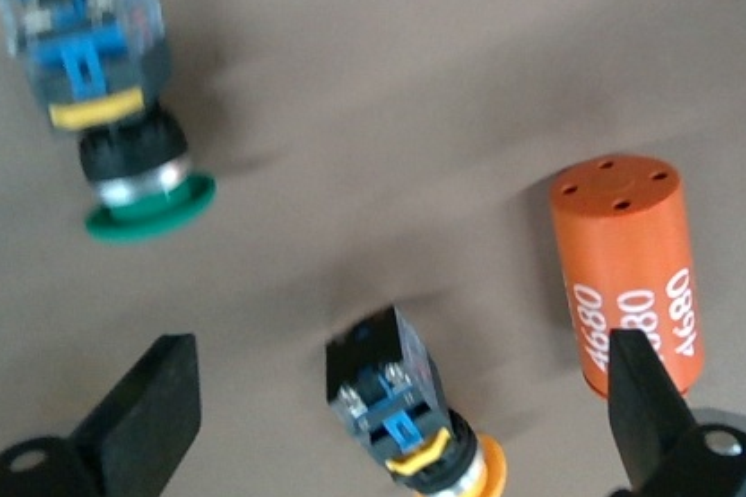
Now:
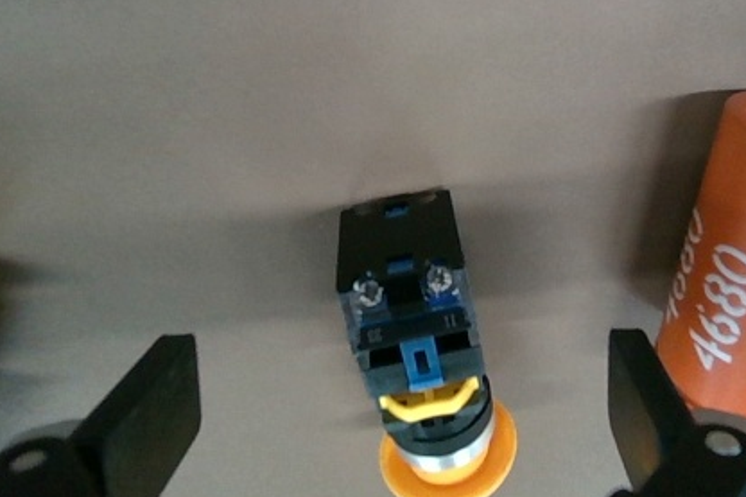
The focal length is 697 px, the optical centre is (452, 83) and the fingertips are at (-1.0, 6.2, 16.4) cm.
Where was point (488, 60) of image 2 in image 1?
[385, 212]
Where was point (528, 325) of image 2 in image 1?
[494, 375]
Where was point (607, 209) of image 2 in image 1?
[510, 278]
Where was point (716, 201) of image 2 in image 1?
[563, 257]
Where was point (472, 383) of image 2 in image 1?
[443, 433]
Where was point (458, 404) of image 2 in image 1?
[438, 450]
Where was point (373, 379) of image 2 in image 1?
[376, 452]
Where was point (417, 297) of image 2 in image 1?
[381, 389]
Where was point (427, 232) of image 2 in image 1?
[379, 341]
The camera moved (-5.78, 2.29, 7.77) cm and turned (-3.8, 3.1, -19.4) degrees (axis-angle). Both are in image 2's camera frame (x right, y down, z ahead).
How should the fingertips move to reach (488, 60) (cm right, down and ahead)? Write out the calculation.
Same point in image 1: (385, 212)
Lens distortion: small
Without the rotation = (385, 212) rotated by (3.8, -3.1, 19.4) degrees = (317, 131)
Shift in x = 317 − 488 = -171 px
Pixels from centre = 317 − 452 = -135 px
Depth = (focal length × move right − pixels from centre × move ahead) ÷ shift = (697 × (-5.78) − (-135) × 7.77) ÷ (-171) = (-4028.66 − (-1048.95)) ÷ (-171) = -2979.71 ÷ (-171) = 17.4 cm
Right of the camera = (x − centre x) × depth ÷ focal length = (488 − 452) × 17.4 ÷ 697 = 0.9 cm
Down from the camera = (y − centre y) × depth ÷ focal length = (60 − 83) × 17.4 ÷ 697 = -0.6 cm
Offset = (right, down, depth) − fingertips = (0.9, -0.6, 17.4) − (-1.0, 6.2, 16.4) = (1.9, -6.8, 1.0) cm
Is that point where the fingertips would close? no
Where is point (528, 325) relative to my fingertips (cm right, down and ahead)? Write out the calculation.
Same point in image 1: (494, 375)
Lens distortion: small
Without the rotation = (494, 375) rotated by (3.8, -3.1, 19.4) degrees = (367, 315)
Shift in x = 367 − 528 = -161 px
Pixels from centre = 367 − 452 = -85 px
Depth = (focal length × move right − pixels from centre × move ahead) ÷ shift = (697 × (-5.78) − (-85) × 7.77) ÷ (-161) = (-4028.66 − (-660.45)) ÷ (-161) = -3368.21 ÷ (-161) = 20.9 cm
Right of the camera = (x − centre x) × depth ÷ focal length = (528 − 452) × 20.9 ÷ 697 = 2.3 cm
Down from the camera = (y − centre y) × depth ÷ focal length = (325 − 83) × 20.9 ÷ 697 = 7.3 cm
Offset = (right, down, depth) − fingertips = (2.3, 7.3, 20.9) − (-1.0, 6.2, 16.4) = (3.3, 1.1, 4.5) cm
Is that point where the fingertips would close? no
